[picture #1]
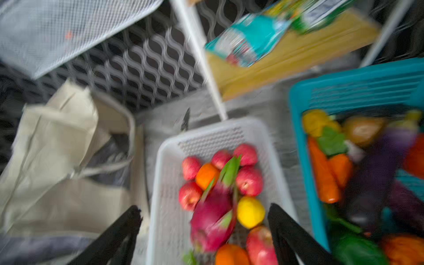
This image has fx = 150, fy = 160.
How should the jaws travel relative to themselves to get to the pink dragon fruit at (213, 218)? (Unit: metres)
right: 0.017 m / down: 0.173 m / forward: 0.113 m
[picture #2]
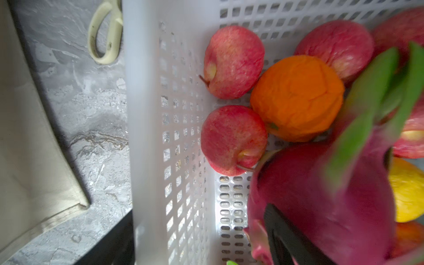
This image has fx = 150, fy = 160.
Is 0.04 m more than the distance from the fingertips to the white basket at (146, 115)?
no
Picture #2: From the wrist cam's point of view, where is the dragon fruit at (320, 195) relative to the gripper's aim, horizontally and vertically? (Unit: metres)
right: 0.070 m / up: 0.015 m
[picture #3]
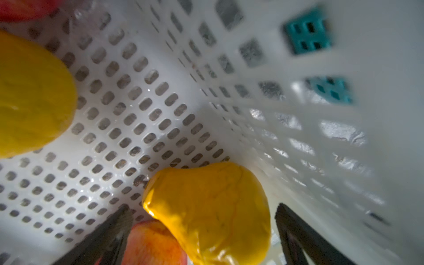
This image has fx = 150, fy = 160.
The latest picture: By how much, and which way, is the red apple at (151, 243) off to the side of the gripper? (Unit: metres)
left: 0.037 m
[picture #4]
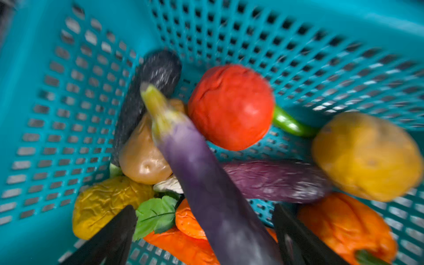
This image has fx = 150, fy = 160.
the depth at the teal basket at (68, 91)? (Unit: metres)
around 0.121 m
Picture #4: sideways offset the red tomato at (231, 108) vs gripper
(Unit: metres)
right: 0.021 m
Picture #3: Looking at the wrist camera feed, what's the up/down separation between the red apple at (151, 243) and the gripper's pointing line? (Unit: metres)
down: 0.027 m
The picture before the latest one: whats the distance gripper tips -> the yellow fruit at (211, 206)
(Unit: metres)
around 0.016 m
